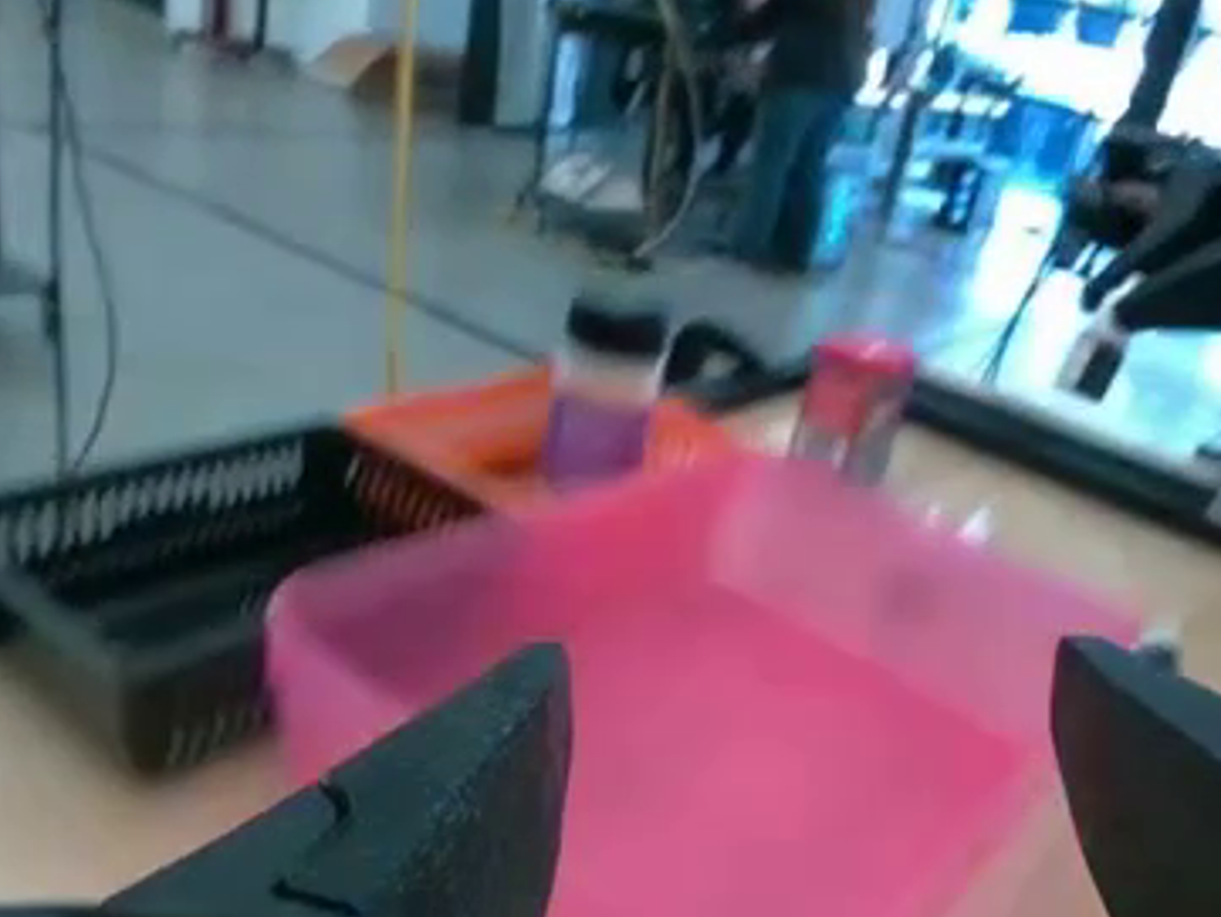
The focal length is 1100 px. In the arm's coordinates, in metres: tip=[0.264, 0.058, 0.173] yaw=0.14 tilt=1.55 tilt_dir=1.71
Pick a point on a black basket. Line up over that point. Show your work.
Black basket: pixel (136, 556)
Spot straight below the gripper: below the image
Error right in the image ≈ -0.184 m
Error up in the image ≈ 0.257 m
Image right, in the arm's axes = (cos(yaw), sin(yaw)) = (cos(0.14), sin(0.14)) = (0.990, 0.140)
Image up, in the arm's axes = (-sin(yaw), cos(yaw)) = (-0.140, 0.990)
Move = error right × image right + error up × image up = -0.184 × (0.990, 0.140) + 0.257 × (-0.140, 0.990) = (-0.218, 0.229) m
Goal = tip + move = (0.264, 0.058) + (-0.218, 0.229) = (0.046, 0.287) m
Length of the move = √((-0.218)² + 0.229²) = 0.316 m
Lined up before the move (within 0.02 m)? 0.316 ≥ 0.02, so no
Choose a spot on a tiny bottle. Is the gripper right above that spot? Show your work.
Tiny bottle: pixel (610, 356)
Spot straight below the gripper: below the image
Error right in the image ≈ -0.038 m
Error up in the image ≈ 0.362 m
Image right, in the arm's axes = (cos(yaw), sin(yaw)) = (cos(0.14), sin(0.14)) = (0.990, 0.140)
Image up, in the arm's axes = (-sin(yaw), cos(yaw)) = (-0.140, 0.990)
Move = error right × image right + error up × image up = -0.038 × (0.990, 0.140) + 0.362 × (-0.140, 0.990) = (-0.088, 0.353) m
Goal = tip + move = (0.264, 0.058) + (-0.088, 0.353) = (0.176, 0.411) m
Length of the move = √((-0.088)² + 0.353²) = 0.364 m
Lined up (within 0.02 m)? 0.364 ≥ 0.02, so no
